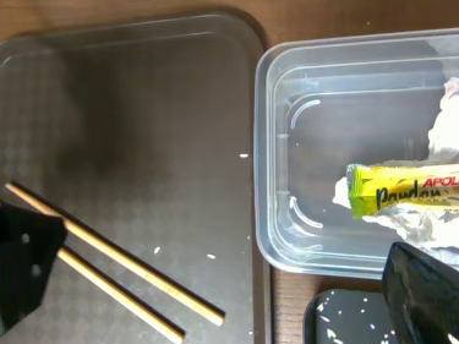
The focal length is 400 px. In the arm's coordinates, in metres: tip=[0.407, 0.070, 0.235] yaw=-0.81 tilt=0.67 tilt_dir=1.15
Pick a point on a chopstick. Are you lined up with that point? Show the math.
Chopstick: pixel (76, 229)
Going straight down, the gripper lands at: (267, 226)
Offset right in the image ~ -0.175 m
Offset up in the image ~ -0.008 m
Image right, in the arm's axes = (cos(yaw), sin(yaw)) = (cos(-0.81), sin(-0.81)) = (0.689, -0.724)
Image up, in the arm's axes = (-sin(yaw), cos(yaw)) = (0.724, 0.689)
Move = offset right * image right + offset up * image up = -0.175 * (0.689, -0.724) + (-0.008) * (0.724, 0.689) = (-0.126, 0.121) m
Target = tip + move = (0.407, 0.070) + (-0.126, 0.121) = (0.281, 0.191) m
Distance to move = sqrt((-0.126)**2 + 0.121**2) = 0.175 m
Lined up (within 0.02 m)? 0.175 >= 0.02, so no
